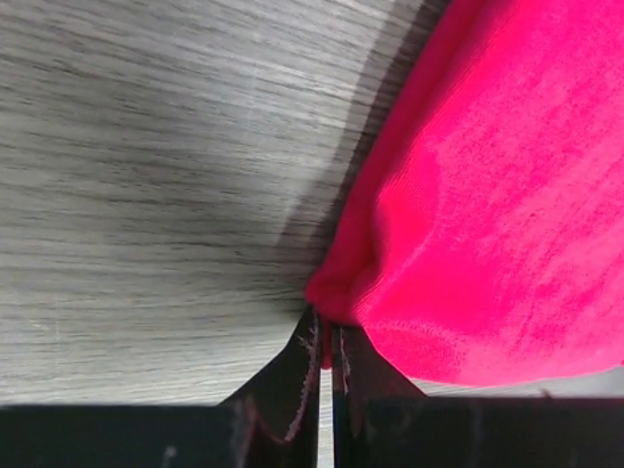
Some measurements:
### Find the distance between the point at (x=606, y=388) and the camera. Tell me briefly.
It's 28.8 centimetres away.

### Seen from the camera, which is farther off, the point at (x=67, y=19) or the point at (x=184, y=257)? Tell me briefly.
My answer is the point at (x=184, y=257).

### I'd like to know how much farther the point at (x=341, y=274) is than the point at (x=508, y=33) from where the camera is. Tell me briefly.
2.1 centimetres.

